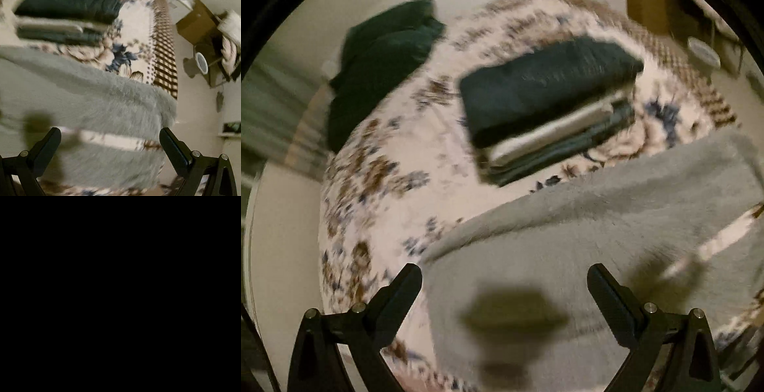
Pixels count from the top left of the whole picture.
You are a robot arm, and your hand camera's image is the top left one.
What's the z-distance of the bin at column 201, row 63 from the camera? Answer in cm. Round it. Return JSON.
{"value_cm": 104}
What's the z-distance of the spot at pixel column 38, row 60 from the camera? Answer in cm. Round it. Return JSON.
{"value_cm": 28}
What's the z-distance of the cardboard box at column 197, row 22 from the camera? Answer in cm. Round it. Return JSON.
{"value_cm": 106}
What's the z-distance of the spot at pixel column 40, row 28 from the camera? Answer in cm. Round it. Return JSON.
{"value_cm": 25}
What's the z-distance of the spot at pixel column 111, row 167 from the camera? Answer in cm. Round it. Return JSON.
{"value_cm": 30}
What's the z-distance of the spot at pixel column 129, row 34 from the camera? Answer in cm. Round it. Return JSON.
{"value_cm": 39}
